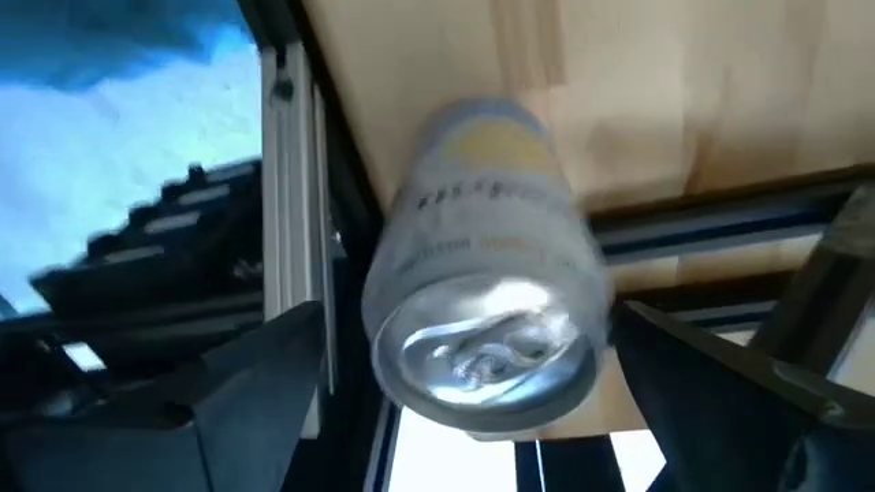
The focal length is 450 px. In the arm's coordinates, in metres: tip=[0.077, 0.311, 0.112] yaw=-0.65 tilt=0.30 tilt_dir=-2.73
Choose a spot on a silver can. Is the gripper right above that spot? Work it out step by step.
Silver can: at (486, 293)
Going straight down, the gripper lands at: (480, 322)
Offset right in the picture ≈ 0.001 m
Offset up in the picture ≈ 0.008 m
Picture right, in the arm's axes = (cos(yaw), sin(yaw)) = (cos(-0.65), sin(-0.65)) = (0.796, -0.605)
Picture up, in the arm's axes = (-sin(yaw), cos(yaw)) = (0.605, 0.796)
Move = offset right * picture right + offset up * picture up = 0.001 * (0.796, -0.605) + 0.008 * (0.605, 0.796) = (0.006, 0.006) m
Goal = tip + move = (0.077, 0.311) + (0.006, 0.006) = (0.083, 0.317) m
Distance to move = sqrt(0.006^2 + 0.006^2) = 0.008 m
Lined up (within 0.02 m)? 0.008 < 0.02, so yes
